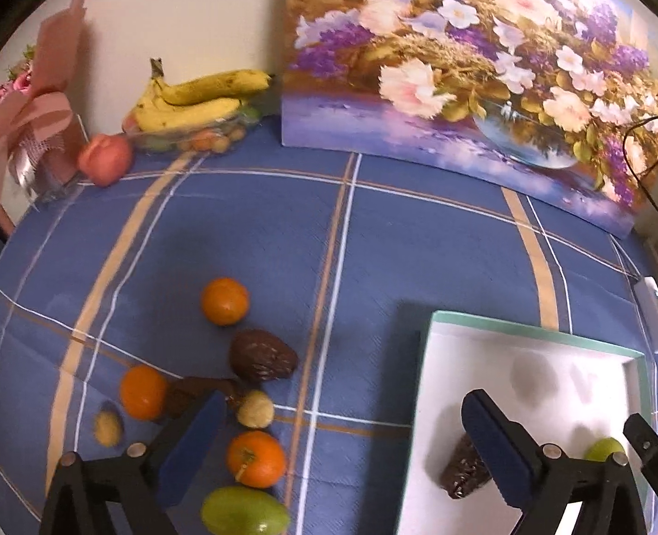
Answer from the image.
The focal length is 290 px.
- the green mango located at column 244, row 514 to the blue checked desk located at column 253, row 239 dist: 0.21 metres
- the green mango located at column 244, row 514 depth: 0.10 metres
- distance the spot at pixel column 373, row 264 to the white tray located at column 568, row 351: 0.20 metres
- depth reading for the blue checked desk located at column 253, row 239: 0.25 metres
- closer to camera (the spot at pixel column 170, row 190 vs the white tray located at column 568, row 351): The white tray located at column 568, row 351
